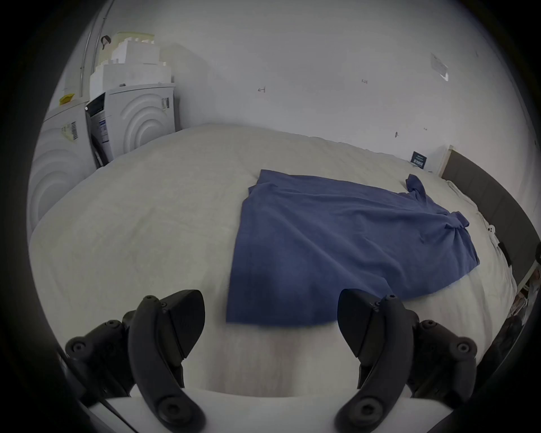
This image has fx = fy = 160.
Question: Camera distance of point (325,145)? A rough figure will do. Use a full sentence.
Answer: From the viewpoint of this photo, point (325,145) is 69 centimeters away.

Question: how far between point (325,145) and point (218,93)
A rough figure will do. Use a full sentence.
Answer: Measured point to point, point (325,145) and point (218,93) are 81 centimeters apart.

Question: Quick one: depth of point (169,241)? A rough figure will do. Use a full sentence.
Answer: The distance between the camera and point (169,241) comes out to 18 centimeters.

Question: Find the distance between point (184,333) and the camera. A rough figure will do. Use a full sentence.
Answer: Relative to the camera, point (184,333) sits at a depth of 7 centimeters.

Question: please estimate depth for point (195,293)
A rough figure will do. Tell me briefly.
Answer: Point (195,293) sits 9 centimeters from the camera.

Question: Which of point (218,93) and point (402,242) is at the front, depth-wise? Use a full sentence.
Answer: For point (218,93) versus point (402,242), closer to the camera is point (402,242).

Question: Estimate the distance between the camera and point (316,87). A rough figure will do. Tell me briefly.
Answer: By my estimate, point (316,87) is 76 centimeters from the camera.

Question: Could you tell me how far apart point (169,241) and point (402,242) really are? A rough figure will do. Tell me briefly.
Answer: Point (169,241) and point (402,242) are 35 centimeters apart.

